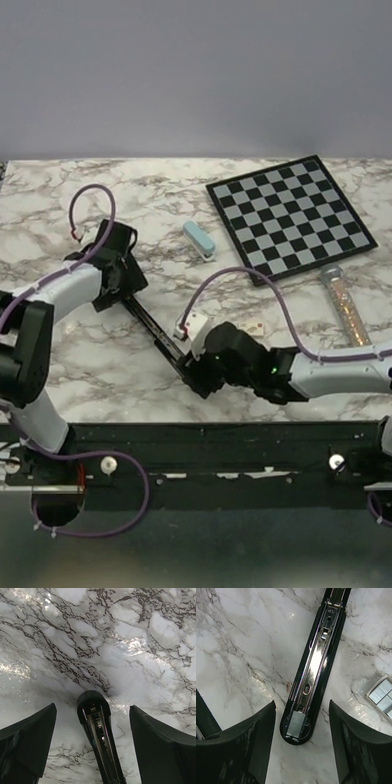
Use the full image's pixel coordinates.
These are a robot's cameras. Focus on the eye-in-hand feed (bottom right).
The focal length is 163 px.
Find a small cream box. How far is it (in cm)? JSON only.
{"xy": [368, 695], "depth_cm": 16.9}
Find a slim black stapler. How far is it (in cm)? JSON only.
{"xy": [313, 668], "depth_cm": 15.5}
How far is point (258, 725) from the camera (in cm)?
10.0
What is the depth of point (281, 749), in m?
0.179
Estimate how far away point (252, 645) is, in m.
0.185
